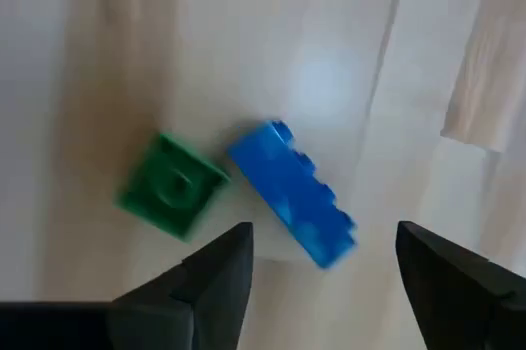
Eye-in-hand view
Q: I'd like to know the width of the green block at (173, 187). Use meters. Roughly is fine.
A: About 0.03 m
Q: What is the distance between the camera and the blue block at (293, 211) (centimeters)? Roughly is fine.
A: About 13 cm
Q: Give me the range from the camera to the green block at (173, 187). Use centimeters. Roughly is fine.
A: About 12 cm
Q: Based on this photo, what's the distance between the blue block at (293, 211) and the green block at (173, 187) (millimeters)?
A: About 47 mm
